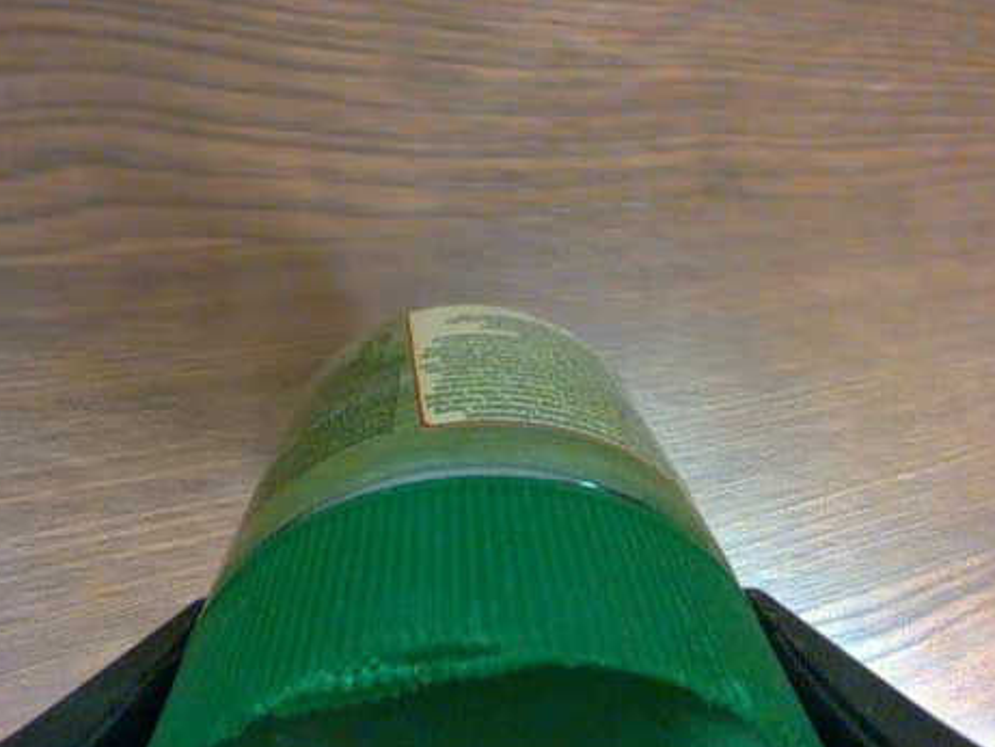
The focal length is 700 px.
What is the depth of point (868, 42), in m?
0.22
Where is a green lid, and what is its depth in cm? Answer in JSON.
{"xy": [480, 622], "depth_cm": 5.5}
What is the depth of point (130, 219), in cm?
14.2
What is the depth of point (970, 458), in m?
0.27
